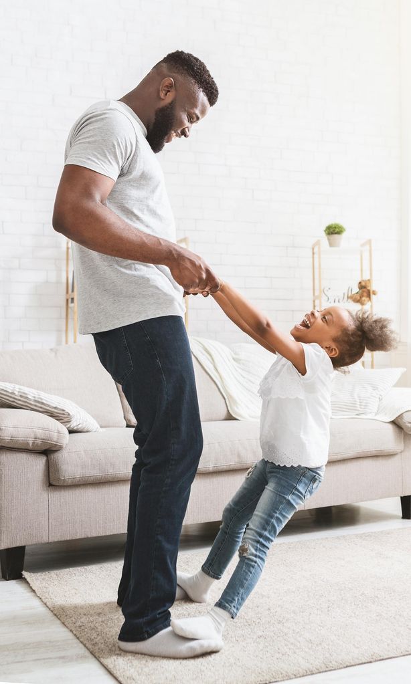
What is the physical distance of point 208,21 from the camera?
14.6 feet

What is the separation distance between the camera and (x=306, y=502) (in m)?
2.93

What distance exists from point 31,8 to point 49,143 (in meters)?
0.77

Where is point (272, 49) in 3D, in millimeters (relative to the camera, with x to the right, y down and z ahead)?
(437, -1905, 4609)

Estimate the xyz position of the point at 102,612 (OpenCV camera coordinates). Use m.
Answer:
(-0.29, 0.76, 1.99)

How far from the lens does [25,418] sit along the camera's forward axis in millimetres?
2369

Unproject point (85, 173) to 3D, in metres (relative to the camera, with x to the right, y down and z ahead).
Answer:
(-0.25, -0.35, 1.46)

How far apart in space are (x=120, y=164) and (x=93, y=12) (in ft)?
10.1

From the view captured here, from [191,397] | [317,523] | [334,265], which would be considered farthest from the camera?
[334,265]

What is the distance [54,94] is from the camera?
405 cm

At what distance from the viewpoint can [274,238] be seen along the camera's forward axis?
15.1ft

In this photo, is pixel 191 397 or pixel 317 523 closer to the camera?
pixel 191 397

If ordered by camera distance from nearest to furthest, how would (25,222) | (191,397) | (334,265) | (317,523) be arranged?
1. (191,397)
2. (317,523)
3. (25,222)
4. (334,265)

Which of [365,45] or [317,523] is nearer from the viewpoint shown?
[317,523]

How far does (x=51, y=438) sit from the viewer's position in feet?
7.83

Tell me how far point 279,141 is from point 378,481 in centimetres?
245

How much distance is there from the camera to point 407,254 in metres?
4.87

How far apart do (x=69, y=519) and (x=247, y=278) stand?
2.38 metres

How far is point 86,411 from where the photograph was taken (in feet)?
10.0

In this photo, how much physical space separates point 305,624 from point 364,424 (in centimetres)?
135

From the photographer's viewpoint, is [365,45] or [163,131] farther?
[365,45]

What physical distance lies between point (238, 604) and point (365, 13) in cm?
438

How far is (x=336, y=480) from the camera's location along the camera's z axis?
3.02 metres
